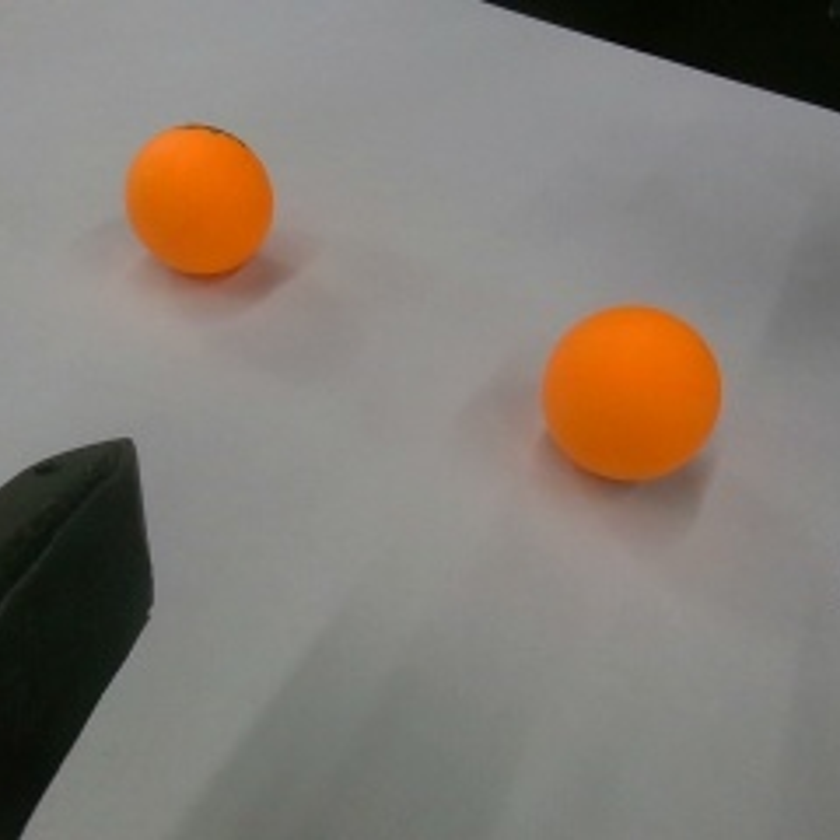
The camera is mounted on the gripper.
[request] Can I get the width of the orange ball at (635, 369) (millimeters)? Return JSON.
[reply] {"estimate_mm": 37}
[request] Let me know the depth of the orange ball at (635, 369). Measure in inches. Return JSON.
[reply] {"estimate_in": 6.3}
